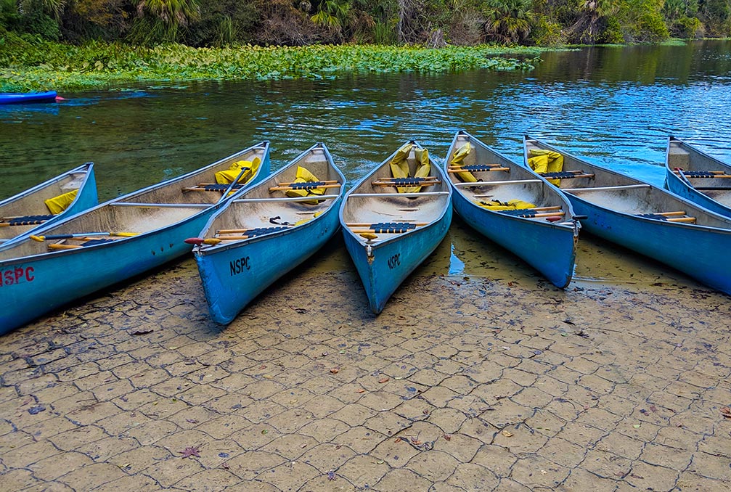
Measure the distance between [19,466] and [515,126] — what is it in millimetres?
14481

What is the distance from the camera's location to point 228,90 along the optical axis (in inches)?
849

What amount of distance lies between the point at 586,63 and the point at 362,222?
31163mm

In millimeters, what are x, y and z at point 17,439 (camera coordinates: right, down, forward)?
(-2369, 1315, 3852)

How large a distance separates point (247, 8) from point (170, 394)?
3137 centimetres

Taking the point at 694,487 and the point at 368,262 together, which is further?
the point at 368,262

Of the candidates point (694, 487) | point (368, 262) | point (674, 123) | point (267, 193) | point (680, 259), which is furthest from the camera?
point (674, 123)

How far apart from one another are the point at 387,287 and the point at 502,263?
6.63 feet

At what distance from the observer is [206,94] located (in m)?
20.5

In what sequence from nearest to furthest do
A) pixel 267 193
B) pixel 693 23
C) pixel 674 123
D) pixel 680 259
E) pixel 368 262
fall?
1. pixel 368 262
2. pixel 680 259
3. pixel 267 193
4. pixel 674 123
5. pixel 693 23

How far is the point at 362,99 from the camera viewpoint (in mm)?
20109

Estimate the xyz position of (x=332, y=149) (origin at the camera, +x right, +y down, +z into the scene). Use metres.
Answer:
(-0.76, -2.20, 12.94)

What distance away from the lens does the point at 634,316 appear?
5469 mm

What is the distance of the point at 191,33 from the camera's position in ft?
101

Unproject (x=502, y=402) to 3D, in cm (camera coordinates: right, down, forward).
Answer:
(101, 115, 416)

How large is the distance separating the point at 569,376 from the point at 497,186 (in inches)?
196

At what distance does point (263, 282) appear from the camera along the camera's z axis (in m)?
5.73

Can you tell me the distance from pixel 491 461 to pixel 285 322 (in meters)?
2.53

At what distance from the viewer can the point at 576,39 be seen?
171 ft

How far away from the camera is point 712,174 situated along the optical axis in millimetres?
8602

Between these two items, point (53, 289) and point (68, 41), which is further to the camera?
point (68, 41)

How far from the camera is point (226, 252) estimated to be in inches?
199

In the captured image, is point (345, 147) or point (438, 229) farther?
point (345, 147)
